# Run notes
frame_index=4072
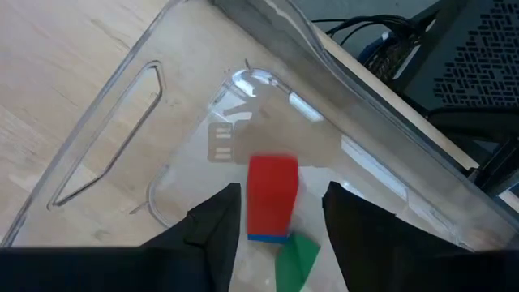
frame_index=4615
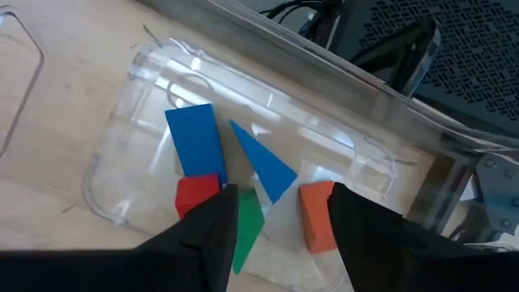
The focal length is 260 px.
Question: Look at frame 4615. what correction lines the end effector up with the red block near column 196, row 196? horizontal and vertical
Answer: 0.055 meters left and 0.040 meters down should do it.

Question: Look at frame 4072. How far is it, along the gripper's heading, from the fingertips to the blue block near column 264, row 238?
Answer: 0.066 meters ahead.

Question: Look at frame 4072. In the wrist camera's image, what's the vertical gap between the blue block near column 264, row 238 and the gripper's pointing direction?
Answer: Move 0.078 meters down.

